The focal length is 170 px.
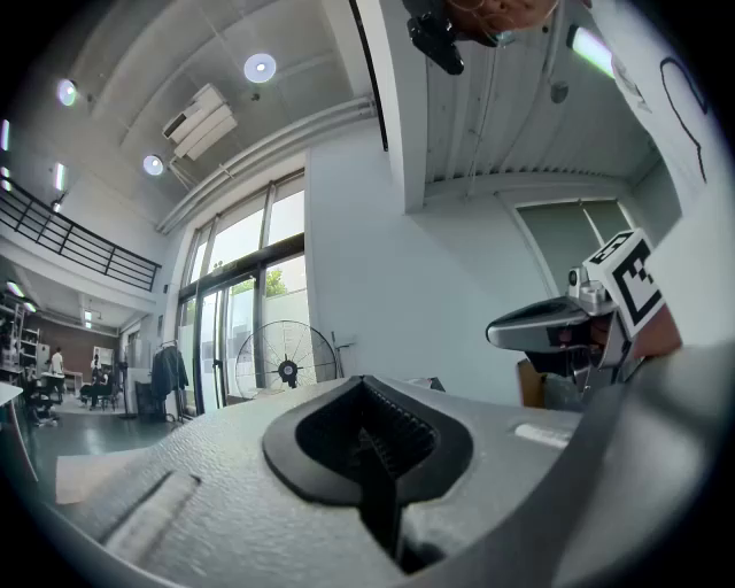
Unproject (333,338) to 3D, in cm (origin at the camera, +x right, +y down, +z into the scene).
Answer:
(-28.0, 42.7, 150.9)

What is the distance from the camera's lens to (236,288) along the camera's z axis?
257.0cm

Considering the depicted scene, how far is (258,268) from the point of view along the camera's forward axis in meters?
2.453

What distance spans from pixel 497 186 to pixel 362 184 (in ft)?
5.543

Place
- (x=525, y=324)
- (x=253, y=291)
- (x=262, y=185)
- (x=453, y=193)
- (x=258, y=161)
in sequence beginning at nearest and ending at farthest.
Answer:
(x=525, y=324) → (x=453, y=193) → (x=253, y=291) → (x=258, y=161) → (x=262, y=185)

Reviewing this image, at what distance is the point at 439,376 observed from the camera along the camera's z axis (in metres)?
1.268

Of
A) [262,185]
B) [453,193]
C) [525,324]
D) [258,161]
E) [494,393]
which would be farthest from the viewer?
[262,185]

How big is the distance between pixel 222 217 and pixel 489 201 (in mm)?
5535

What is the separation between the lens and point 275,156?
9.511 feet

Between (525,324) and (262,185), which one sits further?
(262,185)

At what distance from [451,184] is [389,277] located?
1.335 meters

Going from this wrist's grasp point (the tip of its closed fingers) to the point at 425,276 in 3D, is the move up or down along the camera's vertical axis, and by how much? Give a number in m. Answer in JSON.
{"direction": "up", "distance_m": 0.187}

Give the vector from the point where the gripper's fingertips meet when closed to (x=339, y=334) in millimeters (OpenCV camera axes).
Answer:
(-240, 349, 1431)

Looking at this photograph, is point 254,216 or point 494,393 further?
point 254,216

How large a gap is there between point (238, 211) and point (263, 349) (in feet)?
11.374

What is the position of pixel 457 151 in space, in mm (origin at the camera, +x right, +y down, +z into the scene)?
(932, -1406, 1337)

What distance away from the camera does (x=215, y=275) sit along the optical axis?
2.648 meters

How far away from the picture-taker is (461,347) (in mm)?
1297

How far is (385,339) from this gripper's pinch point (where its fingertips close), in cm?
139.7

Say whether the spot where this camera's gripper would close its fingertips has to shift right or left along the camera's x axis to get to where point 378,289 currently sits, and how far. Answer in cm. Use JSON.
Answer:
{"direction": "right", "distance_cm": 11.7}

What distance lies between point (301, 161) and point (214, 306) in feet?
10.874

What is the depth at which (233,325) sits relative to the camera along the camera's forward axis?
2.348 m

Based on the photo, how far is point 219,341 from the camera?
2.293 metres

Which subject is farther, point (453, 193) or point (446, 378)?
point (453, 193)

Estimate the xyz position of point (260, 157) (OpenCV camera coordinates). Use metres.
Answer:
(-2.212, -2.814, 2.797)

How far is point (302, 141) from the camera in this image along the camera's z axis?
9.069 feet

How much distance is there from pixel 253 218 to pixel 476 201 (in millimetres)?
3898
